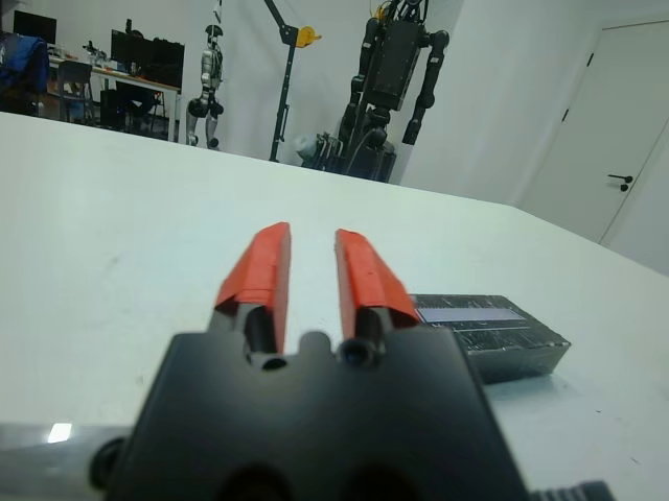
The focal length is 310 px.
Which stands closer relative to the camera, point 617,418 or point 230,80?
point 617,418

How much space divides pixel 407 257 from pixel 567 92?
2917mm

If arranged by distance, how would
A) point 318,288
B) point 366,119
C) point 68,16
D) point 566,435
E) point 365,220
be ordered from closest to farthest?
1. point 566,435
2. point 318,288
3. point 365,220
4. point 366,119
5. point 68,16

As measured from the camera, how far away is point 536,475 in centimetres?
13.8

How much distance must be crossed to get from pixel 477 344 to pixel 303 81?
7.425 ft

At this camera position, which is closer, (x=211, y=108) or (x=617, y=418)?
(x=617, y=418)

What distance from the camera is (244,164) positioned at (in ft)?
1.731

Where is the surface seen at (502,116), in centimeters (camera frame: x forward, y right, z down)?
(231.2, 137.5, -109.0)

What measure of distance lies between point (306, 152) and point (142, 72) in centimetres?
121.4

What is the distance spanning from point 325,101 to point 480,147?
1237 mm

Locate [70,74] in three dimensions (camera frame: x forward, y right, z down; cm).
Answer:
(184.8, -147.4, -113.7)

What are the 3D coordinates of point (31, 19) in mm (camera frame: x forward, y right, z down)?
(2050, -1962, -1691)

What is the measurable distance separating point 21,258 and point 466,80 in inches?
104.83

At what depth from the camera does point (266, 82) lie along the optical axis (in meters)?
1.989

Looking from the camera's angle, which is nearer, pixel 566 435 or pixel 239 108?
pixel 566 435

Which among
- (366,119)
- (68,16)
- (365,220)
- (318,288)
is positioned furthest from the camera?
(68,16)

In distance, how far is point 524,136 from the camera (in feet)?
7.847

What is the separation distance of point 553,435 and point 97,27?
10.129 ft

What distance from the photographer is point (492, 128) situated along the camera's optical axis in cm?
234.2

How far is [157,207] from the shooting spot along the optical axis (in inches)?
11.67

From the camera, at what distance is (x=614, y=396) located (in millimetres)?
207

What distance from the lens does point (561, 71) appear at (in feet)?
7.275

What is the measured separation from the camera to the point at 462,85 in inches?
86.20
